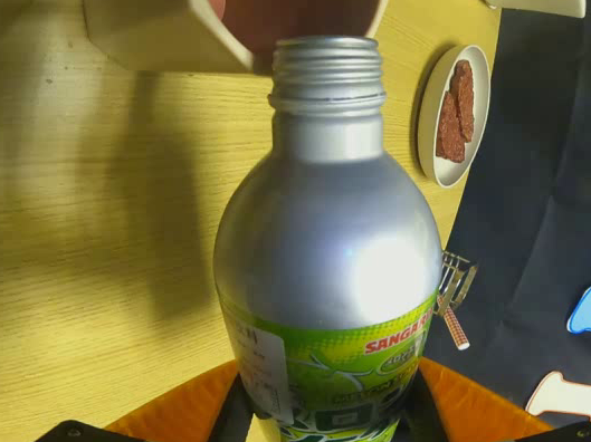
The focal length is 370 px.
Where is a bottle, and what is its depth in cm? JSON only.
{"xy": [327, 236], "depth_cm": 7.8}
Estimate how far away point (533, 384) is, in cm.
69.7
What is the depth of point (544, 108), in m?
0.605
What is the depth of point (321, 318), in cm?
8.0
